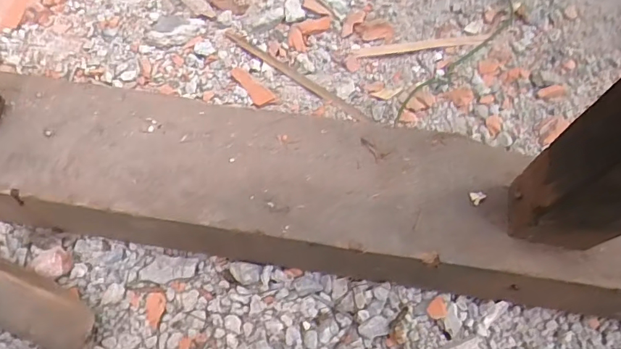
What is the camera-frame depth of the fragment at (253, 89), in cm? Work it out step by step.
Opposite edges: (231, 70), (272, 103)
Actual span across the view ≈ 6.2 cm
Span in the image = √((272 - 231)² + (103 - 70)²) = 53 px
Focal length ≈ 480 px
Distance = focal length × actual span / span in the image = 480 × 6.2 / 53 = 56.2 cm
